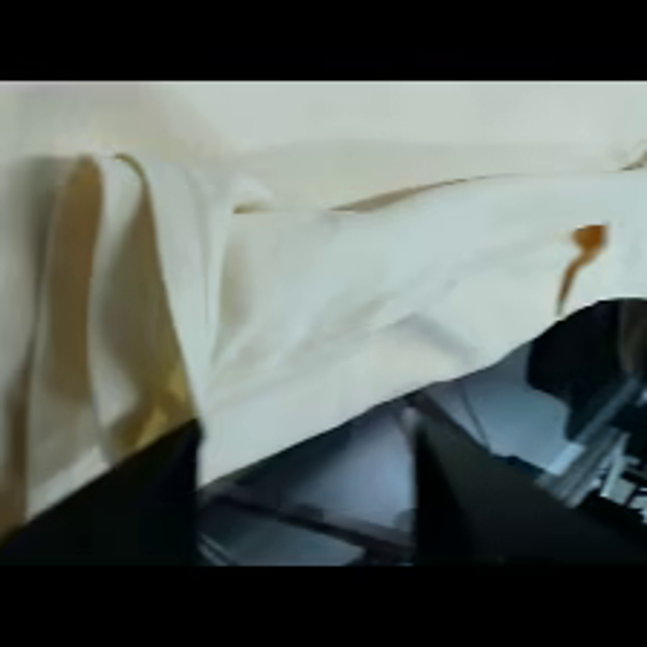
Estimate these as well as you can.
Is point column 18, row 258 more in the foreground than point column 553, row 483?
A. No
B. Yes
B.
Report the depth value at point column 639, row 359.
A. 94.5 centimeters
B. 151.8 centimeters
A.
Camera-to-point column 576, row 345 range?
A. 117.0 centimeters
B. 69.1 centimeters
B.
What is the depth value of point column 634, row 408?
A. 70.9 centimeters
B. 102.4 centimeters
C. 147.9 centimeters
B.
Please tell me the depth of point column 642, row 348 as seen from the camera.
A. 92.9 centimeters
B. 44.1 centimeters
A.
More than 51 centimeters between the camera and point column 579, row 434?
A. No
B. Yes
B.
